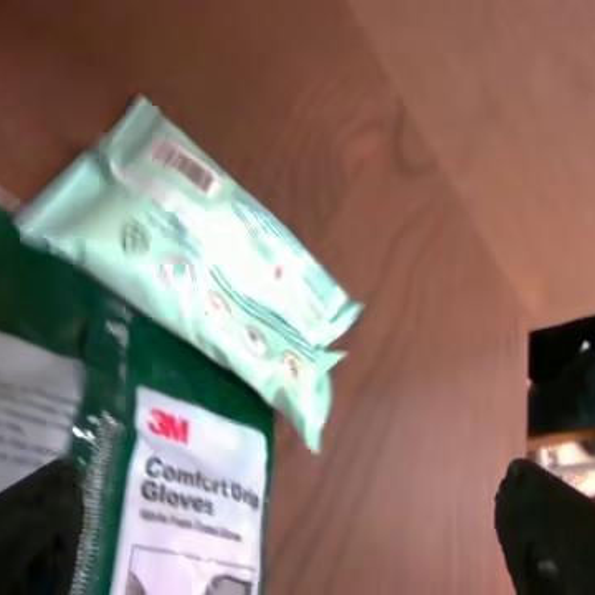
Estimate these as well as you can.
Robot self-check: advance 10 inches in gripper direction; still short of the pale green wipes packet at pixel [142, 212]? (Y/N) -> N.
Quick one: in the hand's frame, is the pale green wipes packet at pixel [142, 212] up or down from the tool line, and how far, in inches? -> Up 0.6 inches.
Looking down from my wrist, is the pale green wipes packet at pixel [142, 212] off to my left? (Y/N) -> Y.
